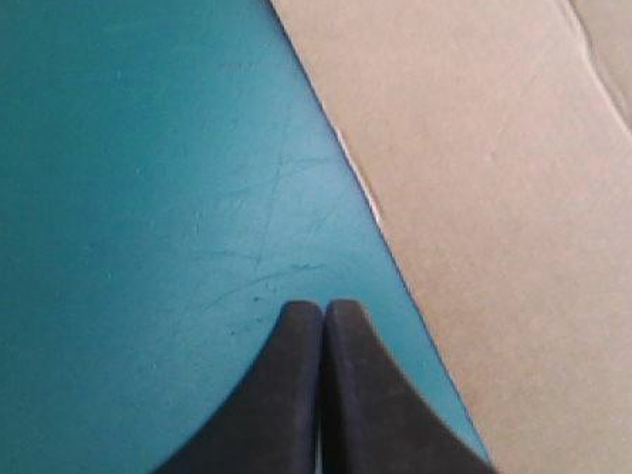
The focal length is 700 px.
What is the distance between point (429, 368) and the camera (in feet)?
0.892

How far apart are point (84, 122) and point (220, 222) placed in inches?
2.70

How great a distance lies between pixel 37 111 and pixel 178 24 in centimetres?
6.6

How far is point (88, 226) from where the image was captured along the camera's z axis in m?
0.276

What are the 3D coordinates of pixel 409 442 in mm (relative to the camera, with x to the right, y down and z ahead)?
(10, 22, 80)

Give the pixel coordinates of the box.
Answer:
(530, 145)

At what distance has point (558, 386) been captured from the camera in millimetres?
270

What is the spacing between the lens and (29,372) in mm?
273

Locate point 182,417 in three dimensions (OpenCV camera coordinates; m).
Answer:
(-0.050, 0.067, 0.272)

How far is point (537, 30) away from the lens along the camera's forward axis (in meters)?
0.277

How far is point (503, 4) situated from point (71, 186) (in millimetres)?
188

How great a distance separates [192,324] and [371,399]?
0.193 m

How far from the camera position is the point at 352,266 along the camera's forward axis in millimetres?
274

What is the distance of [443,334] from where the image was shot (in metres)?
0.273

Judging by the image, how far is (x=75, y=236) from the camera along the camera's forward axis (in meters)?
0.276
